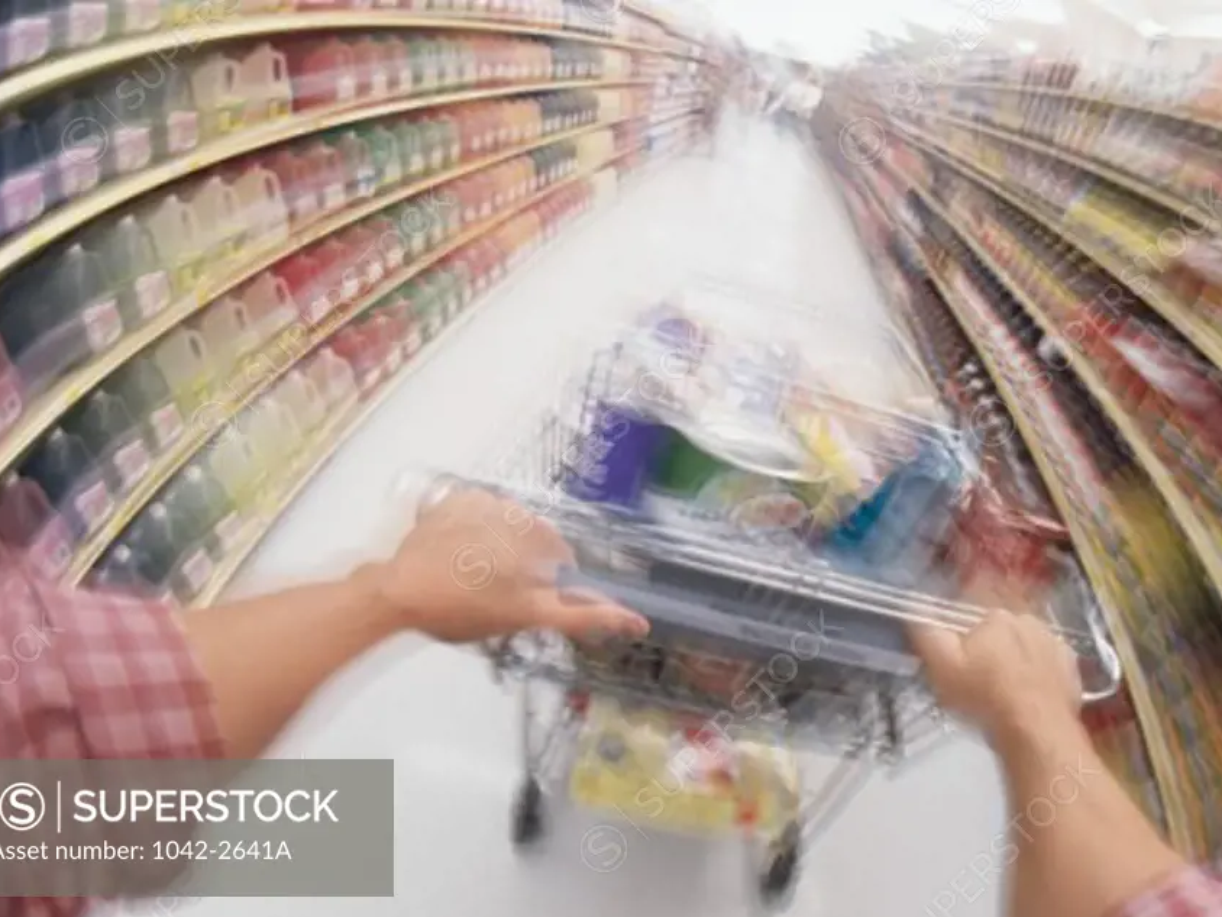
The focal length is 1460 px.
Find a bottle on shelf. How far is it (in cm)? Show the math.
Position in the image: (55, 315)
Opposite edges: (18, 370), (97, 258)
Apparent size = sqrt((97 - 18)**2 + (370 - 258)**2) = 137 px
Physical size ~ 25.5 cm
Depth = focal length * physical size / apparent size = 1460 * 25.5 / 137 = 271.8 cm
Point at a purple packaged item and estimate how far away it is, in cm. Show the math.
Position in the image: (614, 455)
Opposite edges: (585, 500), (645, 415)
Apparent size = sqrt((645 - 585)**2 + (500 - 415)**2) = 104 px
Physical size ~ 17.2 cm
Depth = focal length * physical size / apparent size = 1460 * 17.2 / 104 = 241.5 cm
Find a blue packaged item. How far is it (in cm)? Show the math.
Position in the image: (902, 517)
Opposite edges: (856, 568), (954, 458)
Apparent size = sqrt((954 - 856)**2 + (568 - 458)**2) = 147 px
Physical size ~ 24.4 cm
Depth = focal length * physical size / apparent size = 1460 * 24.4 / 147 = 242.3 cm
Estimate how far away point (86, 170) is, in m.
2.677
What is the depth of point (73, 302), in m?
2.742
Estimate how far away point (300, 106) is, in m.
3.171
